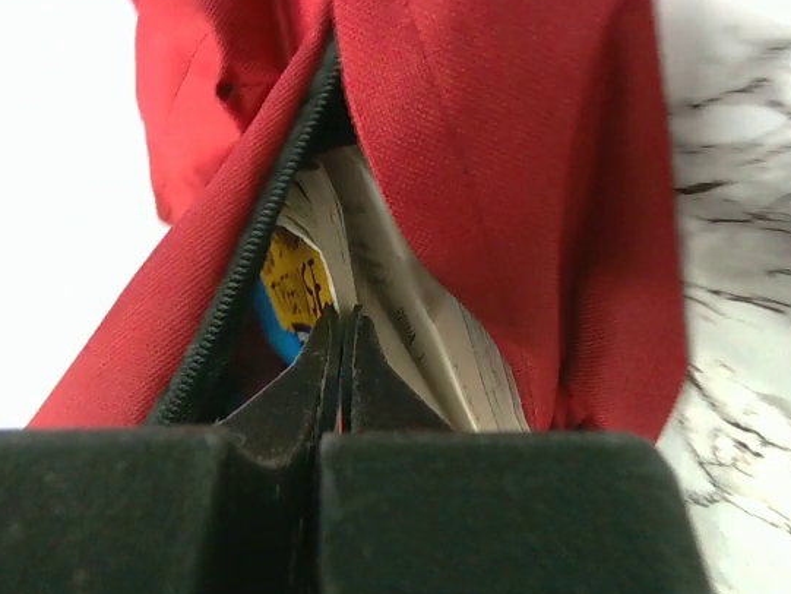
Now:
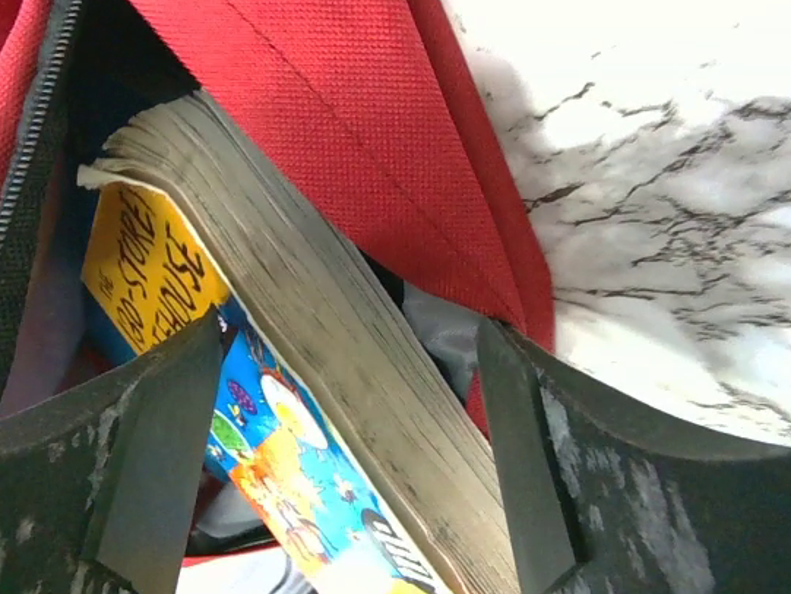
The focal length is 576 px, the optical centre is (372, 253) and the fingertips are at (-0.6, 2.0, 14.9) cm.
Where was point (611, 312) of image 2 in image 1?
[733, 317]
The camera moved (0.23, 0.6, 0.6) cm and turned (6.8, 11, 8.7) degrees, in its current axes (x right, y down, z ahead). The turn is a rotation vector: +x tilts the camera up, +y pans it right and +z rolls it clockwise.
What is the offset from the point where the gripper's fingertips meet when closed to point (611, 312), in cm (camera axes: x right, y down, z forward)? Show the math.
Same point in image 1: (733, 317)
Lens distortion: small
With the camera's turn undone = (733, 317) rotated by (-6.8, -11, -8.7) degrees = (608, 334)
Disparity in y = 334 - 312 = 22 px
Pixels from centre = 334 - 253 = 81 px
Depth = (focal length * move down - pixels from centre * move ahead) / disparity = (576 * 0.6 - 81 * 0.6) / 22 = (345.6 - 48.6) / 22 = 297 / 22 = 13.5 cm
Right of the camera = (x - centre x) * depth / focal length = (611 - 372) * 13.5 / 576 = 5.6 cm
Down from the camera = (y - centre y) * depth / focal length = (312 - 253) * 13.5 / 576 = 1.4 cm
From the fingertips = (right, down, depth) - fingertips = (5.6, 1.4, 13.5) - (-0.6, 2.0, 14.9) = (6.2, -0.6, -1.4) cm
Would the fingertips close on that exact spot? no
